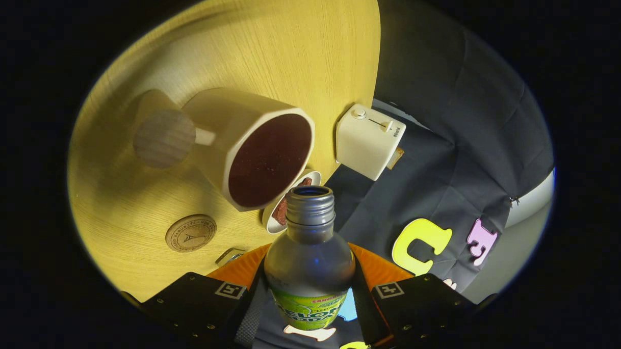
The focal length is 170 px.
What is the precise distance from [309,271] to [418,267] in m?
0.797

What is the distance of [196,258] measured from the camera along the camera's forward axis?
216 mm

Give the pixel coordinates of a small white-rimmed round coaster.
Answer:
(283, 212)

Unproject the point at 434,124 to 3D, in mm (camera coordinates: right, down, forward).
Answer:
(695, -339, 715)

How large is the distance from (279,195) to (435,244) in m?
0.844

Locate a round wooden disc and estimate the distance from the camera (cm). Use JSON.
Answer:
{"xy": [191, 233], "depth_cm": 18.3}

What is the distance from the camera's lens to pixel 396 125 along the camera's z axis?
35.7 cm

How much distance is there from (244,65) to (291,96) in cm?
9.9

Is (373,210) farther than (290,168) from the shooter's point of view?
Yes

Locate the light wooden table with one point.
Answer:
(267, 47)

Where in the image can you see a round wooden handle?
(164,139)

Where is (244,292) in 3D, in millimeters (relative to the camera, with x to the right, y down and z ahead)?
(-35, 70, 60)

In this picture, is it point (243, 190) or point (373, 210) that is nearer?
point (243, 190)

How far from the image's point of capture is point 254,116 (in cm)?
7.2

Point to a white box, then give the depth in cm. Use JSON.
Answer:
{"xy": [368, 140], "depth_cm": 37.0}

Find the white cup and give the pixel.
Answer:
(252, 144)

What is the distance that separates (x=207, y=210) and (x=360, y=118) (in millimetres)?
384

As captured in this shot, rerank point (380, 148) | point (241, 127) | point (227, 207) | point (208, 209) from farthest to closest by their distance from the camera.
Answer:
1. point (380, 148)
2. point (227, 207)
3. point (208, 209)
4. point (241, 127)

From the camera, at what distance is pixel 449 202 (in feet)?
2.079

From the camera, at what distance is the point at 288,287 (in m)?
0.080

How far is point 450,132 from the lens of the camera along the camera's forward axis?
2.204ft

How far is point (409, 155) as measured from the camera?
745mm

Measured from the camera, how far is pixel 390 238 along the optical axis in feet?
1.987
